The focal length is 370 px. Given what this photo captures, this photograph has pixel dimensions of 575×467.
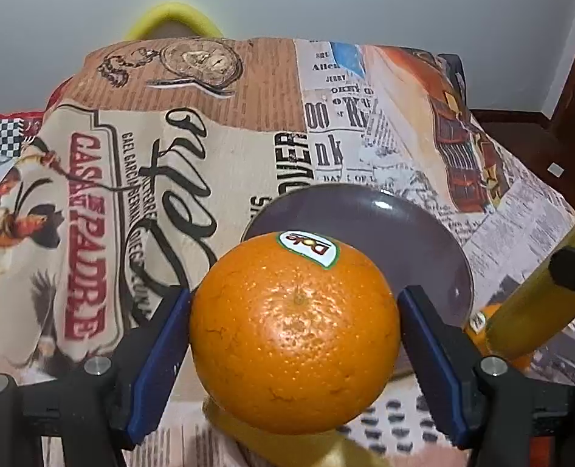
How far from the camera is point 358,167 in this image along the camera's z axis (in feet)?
1.406

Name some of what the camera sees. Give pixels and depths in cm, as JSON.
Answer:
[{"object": "large orange", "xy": [295, 333], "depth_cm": 9.1}]

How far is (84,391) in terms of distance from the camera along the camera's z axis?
6.7cm

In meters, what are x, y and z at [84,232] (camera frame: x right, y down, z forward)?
(-0.177, 0.003, 0.292)

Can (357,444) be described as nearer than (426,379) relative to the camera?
No

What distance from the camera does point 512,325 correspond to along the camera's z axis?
171mm

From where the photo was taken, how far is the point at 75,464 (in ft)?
0.160

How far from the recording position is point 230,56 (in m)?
0.532

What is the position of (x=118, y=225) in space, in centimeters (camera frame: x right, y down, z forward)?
(-15.7, -0.5, 32.2)

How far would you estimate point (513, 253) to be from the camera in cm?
33.8

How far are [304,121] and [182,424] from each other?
393 mm

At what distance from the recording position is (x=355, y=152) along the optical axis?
1.461ft

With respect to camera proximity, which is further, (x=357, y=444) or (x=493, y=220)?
(x=493, y=220)

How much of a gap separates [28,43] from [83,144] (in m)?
1.075

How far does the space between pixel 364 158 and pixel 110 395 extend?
414 mm

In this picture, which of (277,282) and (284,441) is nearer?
(277,282)

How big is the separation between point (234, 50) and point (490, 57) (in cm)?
154.4

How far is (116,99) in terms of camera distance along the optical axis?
422 millimetres
